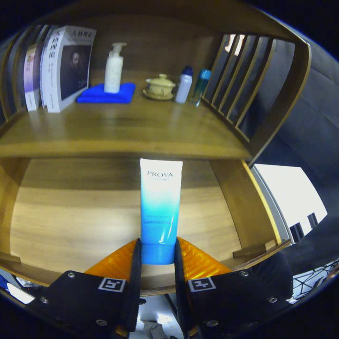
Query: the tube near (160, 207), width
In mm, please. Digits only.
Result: 32
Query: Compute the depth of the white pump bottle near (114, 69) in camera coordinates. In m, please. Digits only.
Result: 0.284
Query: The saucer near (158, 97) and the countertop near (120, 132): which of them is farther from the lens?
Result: saucer
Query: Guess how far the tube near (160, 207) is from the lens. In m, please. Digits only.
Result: 0.125
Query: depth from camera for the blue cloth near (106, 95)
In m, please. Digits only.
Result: 0.314
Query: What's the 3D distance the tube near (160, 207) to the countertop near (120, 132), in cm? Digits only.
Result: 18.2
